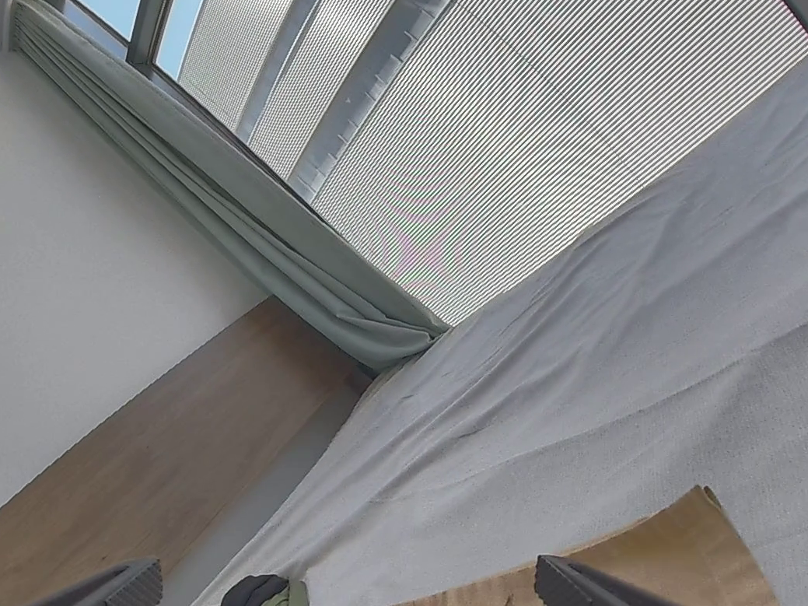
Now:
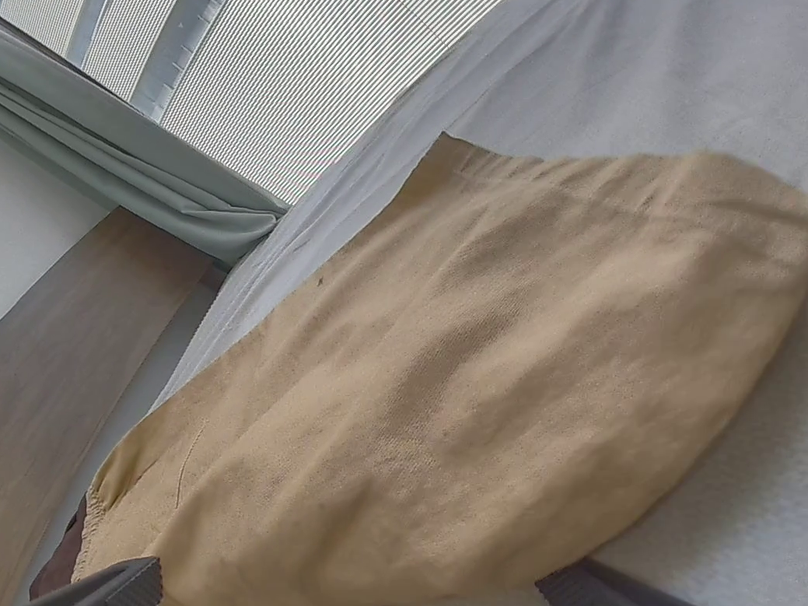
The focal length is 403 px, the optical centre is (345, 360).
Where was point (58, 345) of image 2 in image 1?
[194, 426]
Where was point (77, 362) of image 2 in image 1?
[209, 447]
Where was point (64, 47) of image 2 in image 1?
[235, 119]
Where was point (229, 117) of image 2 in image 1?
[395, 227]
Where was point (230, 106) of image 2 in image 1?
[398, 216]
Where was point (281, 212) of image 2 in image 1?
[435, 333]
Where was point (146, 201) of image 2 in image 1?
[303, 297]
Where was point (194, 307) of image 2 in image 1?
[332, 411]
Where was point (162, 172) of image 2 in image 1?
[322, 271]
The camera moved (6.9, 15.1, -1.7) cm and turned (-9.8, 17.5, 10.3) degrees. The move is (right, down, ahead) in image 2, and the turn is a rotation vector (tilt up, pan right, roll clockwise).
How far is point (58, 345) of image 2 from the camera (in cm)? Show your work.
Match in image 1: (194, 426)
Lens distortion: too large to triangulate
Estimated depth ≈ 93.7 cm
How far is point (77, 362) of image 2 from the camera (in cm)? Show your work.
Match in image 1: (209, 447)
Lens distortion: too large to triangulate
Estimated depth ≈ 95.0 cm
